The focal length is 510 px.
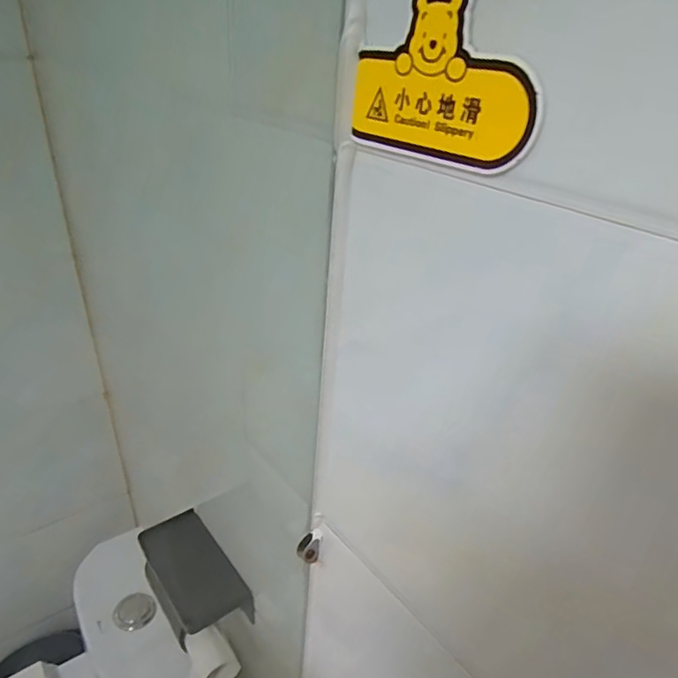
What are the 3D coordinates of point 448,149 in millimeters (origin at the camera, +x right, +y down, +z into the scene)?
(48, -82, 242)

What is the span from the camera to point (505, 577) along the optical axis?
320 mm

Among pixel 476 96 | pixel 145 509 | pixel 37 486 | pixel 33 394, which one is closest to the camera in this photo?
pixel 476 96

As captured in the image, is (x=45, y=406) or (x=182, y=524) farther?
(x=45, y=406)

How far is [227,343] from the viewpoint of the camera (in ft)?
4.381

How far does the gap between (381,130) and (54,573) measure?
134.6 centimetres

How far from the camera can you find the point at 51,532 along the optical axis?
113.7 centimetres

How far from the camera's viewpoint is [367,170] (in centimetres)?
30.1

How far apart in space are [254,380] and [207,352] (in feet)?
0.587

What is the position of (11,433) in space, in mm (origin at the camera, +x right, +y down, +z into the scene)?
(-627, 183, 936)

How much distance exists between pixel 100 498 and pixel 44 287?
0.600 meters

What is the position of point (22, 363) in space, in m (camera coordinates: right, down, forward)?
(-0.549, 0.044, 0.862)

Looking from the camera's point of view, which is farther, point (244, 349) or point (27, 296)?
point (244, 349)

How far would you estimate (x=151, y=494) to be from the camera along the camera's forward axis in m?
1.283

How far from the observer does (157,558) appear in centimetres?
72.7

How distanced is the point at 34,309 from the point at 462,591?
0.804m

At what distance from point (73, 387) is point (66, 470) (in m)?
0.219

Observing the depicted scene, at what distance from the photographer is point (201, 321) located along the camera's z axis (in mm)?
1268

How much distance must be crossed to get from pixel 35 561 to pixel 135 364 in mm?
546

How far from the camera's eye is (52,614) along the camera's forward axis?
120.0cm

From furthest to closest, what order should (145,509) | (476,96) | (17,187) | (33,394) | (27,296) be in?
(145,509) → (33,394) → (27,296) → (17,187) → (476,96)

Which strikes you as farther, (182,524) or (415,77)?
(182,524)

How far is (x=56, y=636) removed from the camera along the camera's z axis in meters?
1.216
